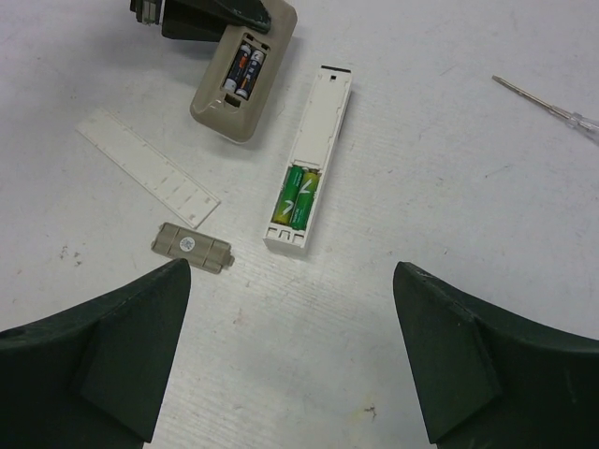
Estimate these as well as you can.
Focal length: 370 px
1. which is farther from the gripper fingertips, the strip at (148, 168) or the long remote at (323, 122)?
strip
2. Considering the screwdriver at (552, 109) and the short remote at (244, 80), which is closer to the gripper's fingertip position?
short remote
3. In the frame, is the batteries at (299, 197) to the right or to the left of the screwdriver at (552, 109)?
left
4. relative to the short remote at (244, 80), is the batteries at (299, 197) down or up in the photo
down
